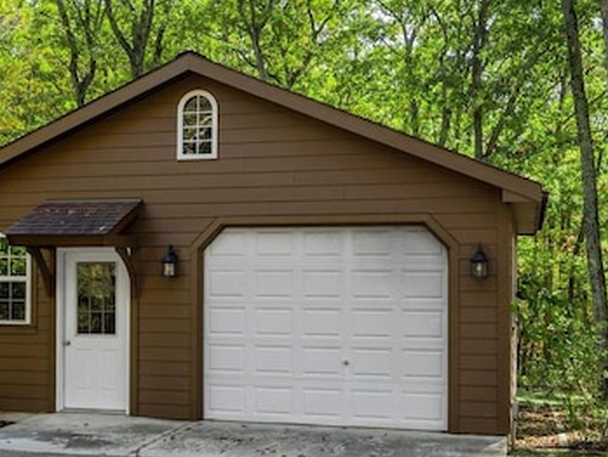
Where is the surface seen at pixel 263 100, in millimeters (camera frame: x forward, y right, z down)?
(9199, -450, -1403)

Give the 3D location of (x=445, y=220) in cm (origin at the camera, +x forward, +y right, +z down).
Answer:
(883, 144, -7)

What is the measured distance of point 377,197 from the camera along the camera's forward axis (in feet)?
29.4

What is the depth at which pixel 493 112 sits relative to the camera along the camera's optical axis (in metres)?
17.0

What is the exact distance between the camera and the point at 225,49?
20430mm

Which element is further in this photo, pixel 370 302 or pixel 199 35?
pixel 199 35

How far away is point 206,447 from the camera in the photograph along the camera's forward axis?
25.8 feet

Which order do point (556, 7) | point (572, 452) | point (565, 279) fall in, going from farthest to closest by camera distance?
point (565, 279)
point (556, 7)
point (572, 452)

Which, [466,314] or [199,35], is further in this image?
[199,35]

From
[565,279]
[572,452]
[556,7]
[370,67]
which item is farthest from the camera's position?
[565,279]

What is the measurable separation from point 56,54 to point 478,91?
10.0m

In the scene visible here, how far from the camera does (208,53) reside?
20.6m

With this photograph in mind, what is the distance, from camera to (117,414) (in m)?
9.40

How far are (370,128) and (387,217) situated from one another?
952mm

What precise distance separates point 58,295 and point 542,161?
1186 cm

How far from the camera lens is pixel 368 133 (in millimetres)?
8751

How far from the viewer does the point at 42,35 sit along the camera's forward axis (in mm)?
18105

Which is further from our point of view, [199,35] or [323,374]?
[199,35]

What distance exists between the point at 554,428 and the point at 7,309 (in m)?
6.53

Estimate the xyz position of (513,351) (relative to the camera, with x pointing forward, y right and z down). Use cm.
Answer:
(936, 227, 135)

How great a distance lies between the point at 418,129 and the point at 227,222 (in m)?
11.5

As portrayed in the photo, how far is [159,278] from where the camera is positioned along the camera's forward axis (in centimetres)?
936

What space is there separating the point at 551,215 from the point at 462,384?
12318 millimetres
